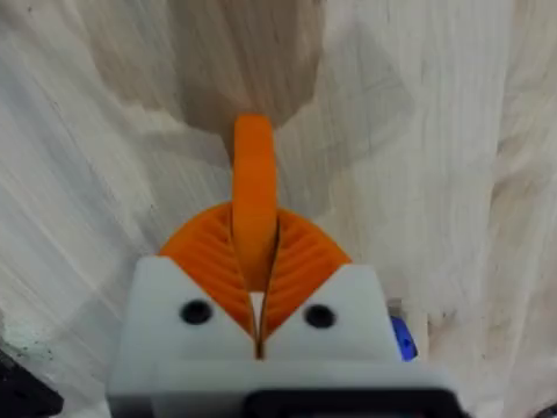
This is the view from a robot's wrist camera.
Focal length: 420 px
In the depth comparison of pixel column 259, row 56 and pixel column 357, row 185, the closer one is pixel column 259, row 56.
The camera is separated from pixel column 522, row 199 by 12.0 inches.
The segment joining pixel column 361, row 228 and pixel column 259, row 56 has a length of 5.6 inches.
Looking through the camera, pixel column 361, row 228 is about 11.6 inches away.
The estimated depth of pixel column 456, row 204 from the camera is 11.7 inches.
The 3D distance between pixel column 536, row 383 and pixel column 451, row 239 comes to 11.7 inches.
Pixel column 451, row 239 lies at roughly 12.6 inches from the camera.
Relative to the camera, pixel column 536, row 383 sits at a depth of 19.7 inches.
